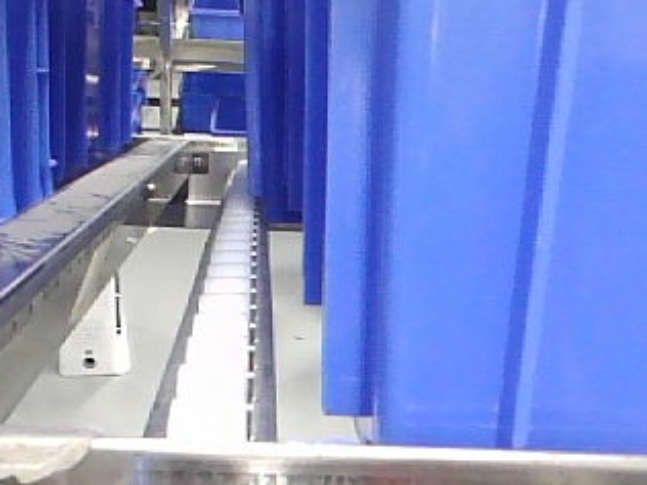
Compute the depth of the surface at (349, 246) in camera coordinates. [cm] 24.9 cm
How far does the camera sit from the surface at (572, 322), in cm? 22.1 cm
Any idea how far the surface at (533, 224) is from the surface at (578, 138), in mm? 19 mm
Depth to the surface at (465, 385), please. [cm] 22.4 cm
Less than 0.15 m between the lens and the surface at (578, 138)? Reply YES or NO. NO
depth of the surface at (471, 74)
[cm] 20.9 cm
